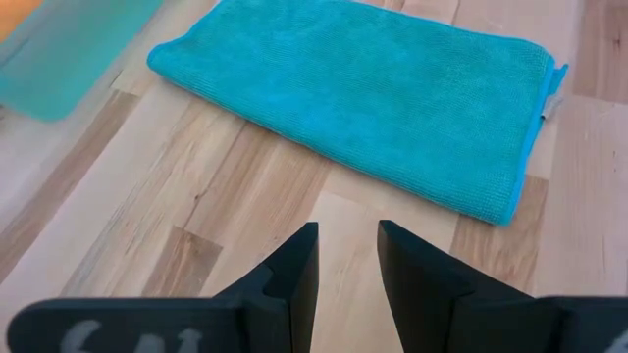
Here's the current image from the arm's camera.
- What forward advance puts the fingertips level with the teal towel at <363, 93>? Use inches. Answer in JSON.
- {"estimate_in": 5.8}
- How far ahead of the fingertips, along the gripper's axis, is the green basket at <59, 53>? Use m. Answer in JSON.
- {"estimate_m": 0.196}
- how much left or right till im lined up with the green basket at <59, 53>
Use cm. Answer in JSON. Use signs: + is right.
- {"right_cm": -23.4}
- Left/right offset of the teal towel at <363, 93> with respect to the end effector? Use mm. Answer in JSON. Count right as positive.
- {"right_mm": 24}
